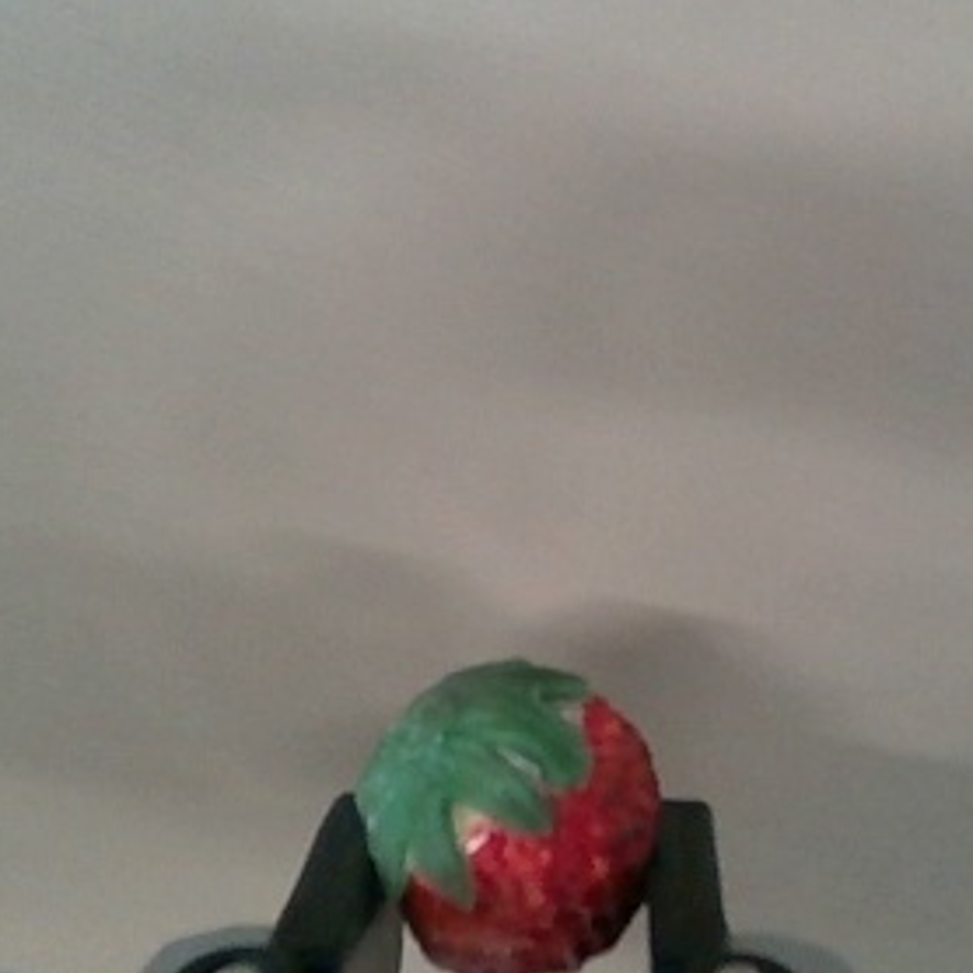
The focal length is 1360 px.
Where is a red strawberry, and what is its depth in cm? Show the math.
Position in the image: (512, 803)
Edge pixels: (441, 685), (594, 952)
Size in the image = √((594 - 441)² + (952 - 685)²) = 308 px
Physical size ≈ 3.2 cm
Distance from the camera = focal length × physical size / size in the image = 1360 × 3.2 / 308 = 14.1 cm
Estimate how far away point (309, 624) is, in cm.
18.4
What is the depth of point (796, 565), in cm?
17.5
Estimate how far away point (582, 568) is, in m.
0.178
